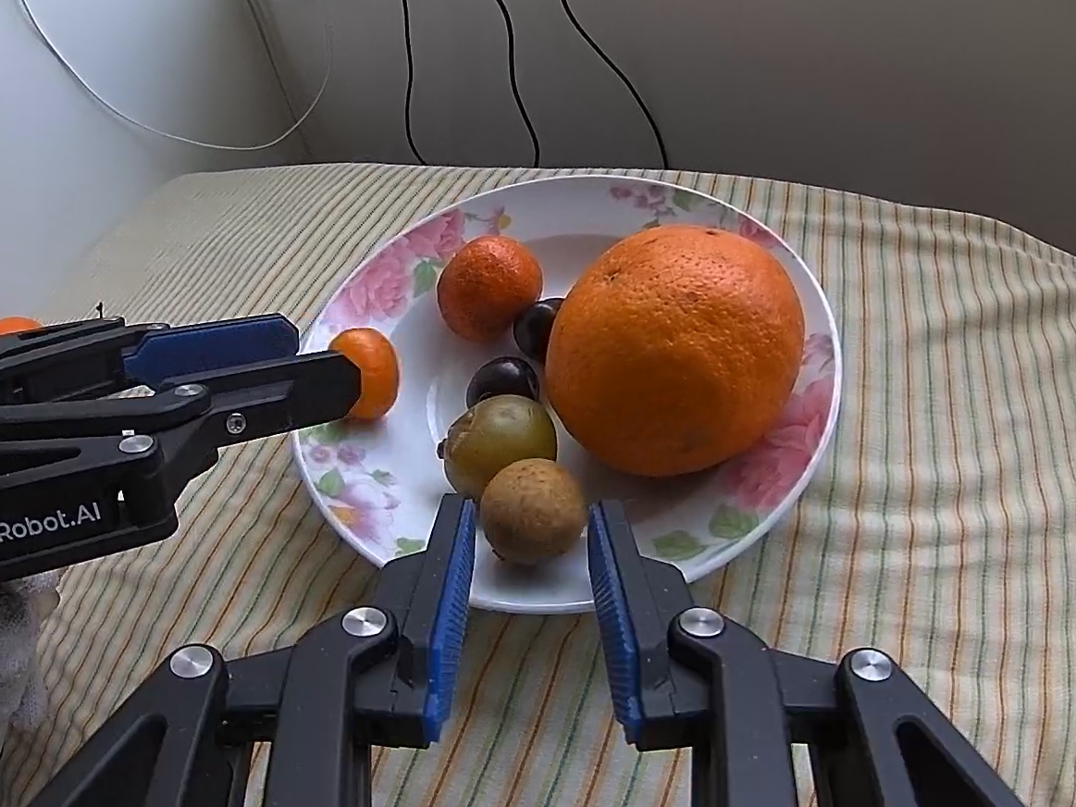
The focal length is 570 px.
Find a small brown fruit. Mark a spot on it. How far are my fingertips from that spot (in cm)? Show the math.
Where the fingertips would meet: pixel (528, 526), depth ≈ 12.9 cm
Small brown fruit: pixel (534, 514), depth ≈ 12.4 cm
Forward = object depth - fingertip depth = 12.4 - 12.9 = -0.5 cm
Right of the fingertips ≈ 0.1 cm
Down from the fingertips ≈ -0.4 cm
Distance = √(forward² + right² + down²) = √((-0.5)² + 0.1² + (-0.4)²) = 0.6 cm
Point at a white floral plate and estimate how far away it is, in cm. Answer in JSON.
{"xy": [375, 480], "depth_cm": 16.4}
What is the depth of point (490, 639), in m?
0.145
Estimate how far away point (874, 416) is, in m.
0.169
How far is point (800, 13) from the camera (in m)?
0.304
